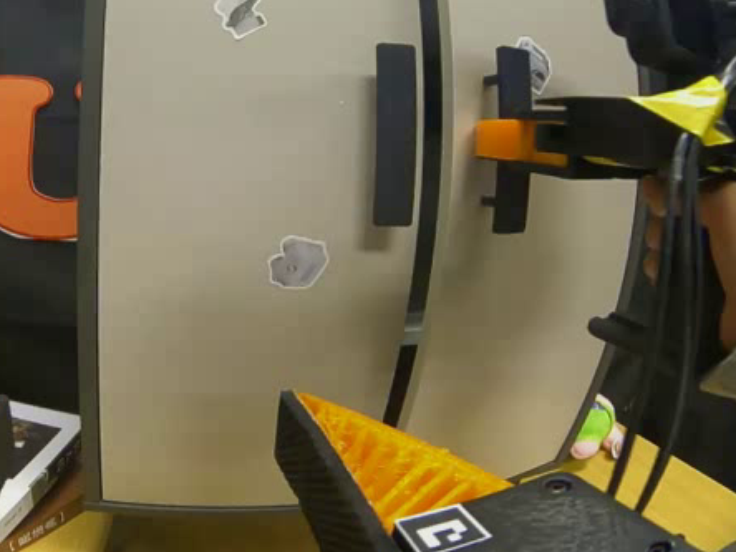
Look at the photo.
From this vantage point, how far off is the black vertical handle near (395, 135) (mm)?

354

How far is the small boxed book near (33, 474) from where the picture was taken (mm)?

433

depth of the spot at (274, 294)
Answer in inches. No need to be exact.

16

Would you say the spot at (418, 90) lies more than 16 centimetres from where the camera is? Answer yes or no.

Yes

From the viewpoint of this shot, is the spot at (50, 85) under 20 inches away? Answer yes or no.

No

